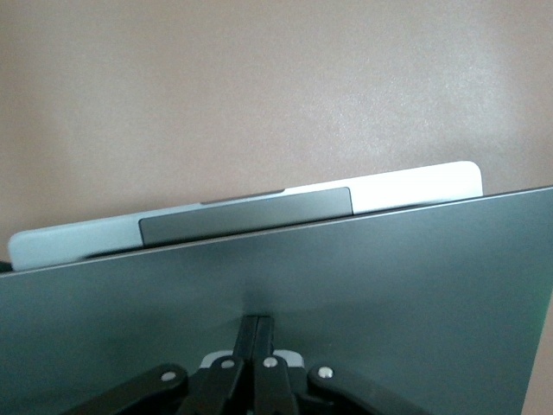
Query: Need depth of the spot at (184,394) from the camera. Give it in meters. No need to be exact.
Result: 0.11 meters
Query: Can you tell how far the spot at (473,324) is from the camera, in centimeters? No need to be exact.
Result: 16 centimeters
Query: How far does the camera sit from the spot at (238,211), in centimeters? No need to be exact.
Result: 21 centimeters
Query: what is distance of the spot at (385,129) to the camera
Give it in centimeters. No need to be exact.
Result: 21 centimeters
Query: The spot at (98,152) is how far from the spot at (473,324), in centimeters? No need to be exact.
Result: 23 centimeters
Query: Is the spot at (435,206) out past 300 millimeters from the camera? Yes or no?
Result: No
